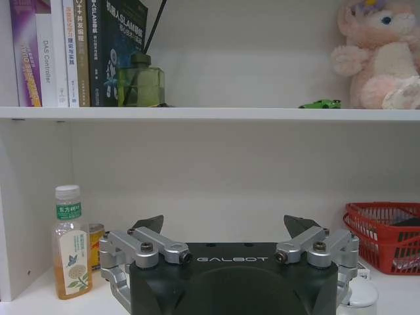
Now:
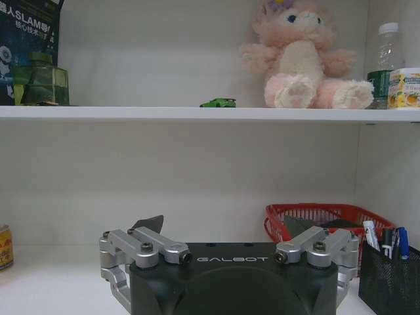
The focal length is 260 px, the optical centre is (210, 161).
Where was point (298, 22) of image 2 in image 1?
[394, 24]
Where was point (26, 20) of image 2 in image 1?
[126, 23]
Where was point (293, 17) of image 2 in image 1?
[388, 19]
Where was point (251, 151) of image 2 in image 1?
[328, 151]
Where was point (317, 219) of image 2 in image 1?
[394, 218]
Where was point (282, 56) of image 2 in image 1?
[376, 58]
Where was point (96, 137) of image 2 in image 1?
[178, 138]
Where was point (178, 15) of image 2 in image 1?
[262, 17]
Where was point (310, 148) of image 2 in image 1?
[386, 148]
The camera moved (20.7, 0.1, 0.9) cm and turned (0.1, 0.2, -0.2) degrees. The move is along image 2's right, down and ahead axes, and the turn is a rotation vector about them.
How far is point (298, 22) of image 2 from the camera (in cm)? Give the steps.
In image 1: (394, 24)
Lens distortion: small
Without the rotation = (394, 24) rotated by (-0.1, -0.2, 0.2) degrees = (393, 26)
Shift in x = 393 - 298 = 95 px
Pixels from centre = 393 - 210 = 183 px
Depth = (focal length × move right - pixels from centre × move ahead) / shift = (260 × 20.7 - 183 × 0.9) / 95 = (5382 - 164.7) / 95 = 5217.3 / 95 = 54.9 cm
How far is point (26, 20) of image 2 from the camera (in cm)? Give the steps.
In image 1: (126, 23)
Lens distortion: small
Without the rotation = (126, 23) rotated by (-0.1, -0.2, 0.2) degrees = (126, 23)
Shift in x = 126 - 26 = 100 px
Pixels from centre = 126 - 210 = -84 px
Depth = (focal length × move right - pixels from centre × move ahead) / shift = (260 × 20.7 - (-84) × 0.9) / 100 = (5382 - (-75.6)) / 100 = 5457.6 / 100 = 54.6 cm
